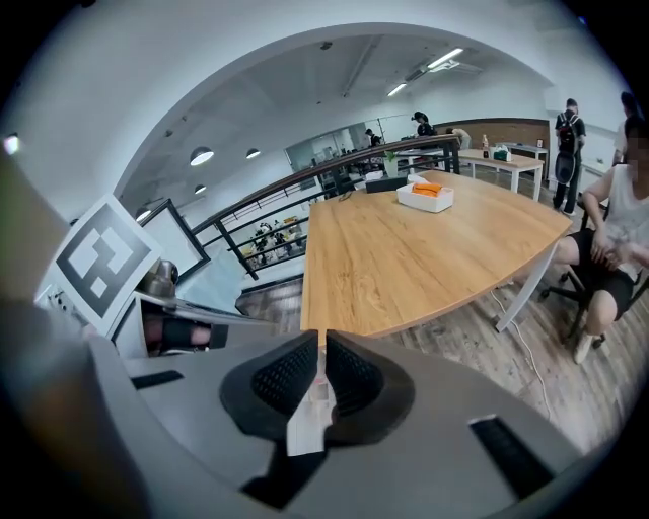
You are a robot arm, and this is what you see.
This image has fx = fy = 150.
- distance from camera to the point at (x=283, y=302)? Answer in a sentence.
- The camera is 1.49 m from the point at (x=283, y=302).
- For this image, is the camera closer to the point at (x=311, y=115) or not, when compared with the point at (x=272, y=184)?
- nope
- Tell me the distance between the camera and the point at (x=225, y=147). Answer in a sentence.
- The camera is 4.04 m from the point at (x=225, y=147).
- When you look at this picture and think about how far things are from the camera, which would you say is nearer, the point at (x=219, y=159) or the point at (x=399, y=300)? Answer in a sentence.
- The point at (x=399, y=300) is closer to the camera.
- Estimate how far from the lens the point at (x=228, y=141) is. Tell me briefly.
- Approximately 3.89 m.
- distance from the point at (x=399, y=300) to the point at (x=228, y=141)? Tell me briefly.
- 6.27 m or so.
